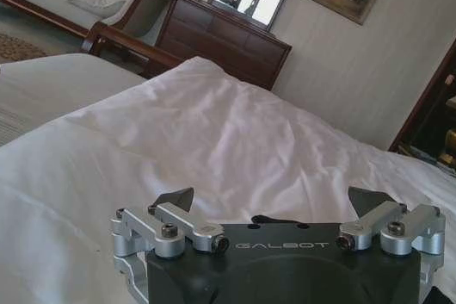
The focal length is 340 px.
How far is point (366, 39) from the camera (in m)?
3.500
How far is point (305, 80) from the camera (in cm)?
360.8
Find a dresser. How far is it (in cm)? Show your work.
Pixel: (197, 29)
Edges: (164, 20), (283, 62)
Size in the image = √((283 − 164)² + (62 − 20)²) = 126 px
Actual size ≈ 112.4 cm
Distance from the camera = focal length × actual size ÷ size in the image = 340 × 112.4 ÷ 126 = 303.3 cm
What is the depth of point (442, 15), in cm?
344.3
